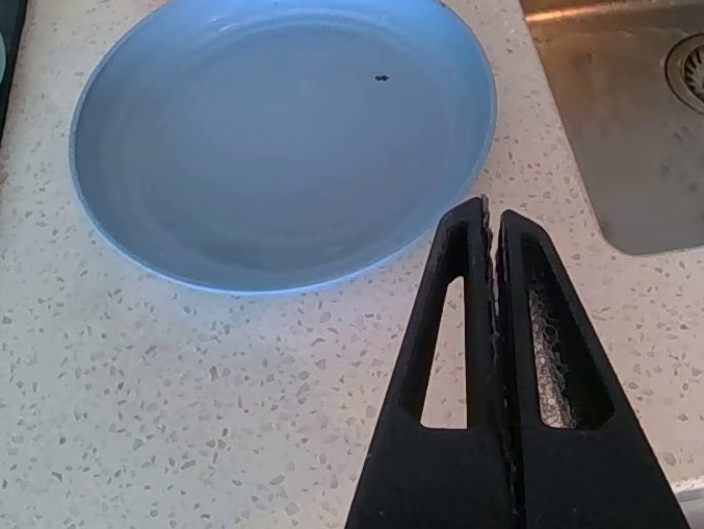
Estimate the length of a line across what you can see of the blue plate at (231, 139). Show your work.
Actual size ≈ 20.0 cm
Edges: (69, 169), (495, 91)
Size in the image = √((495 − 69)² + (169 − 91)²) = 433 px
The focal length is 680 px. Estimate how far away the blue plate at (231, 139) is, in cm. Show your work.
Depth = focal length × actual size ÷ size in the image = 680 × 20.0 ÷ 433 = 31.4 cm
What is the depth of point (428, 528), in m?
0.075
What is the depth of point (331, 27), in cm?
36.8
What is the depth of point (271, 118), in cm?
34.7
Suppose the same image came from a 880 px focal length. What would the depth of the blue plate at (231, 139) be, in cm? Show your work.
Depth = focal length × actual size ÷ size in the image = 880 × 20.0 ÷ 433 = 40.6 cm
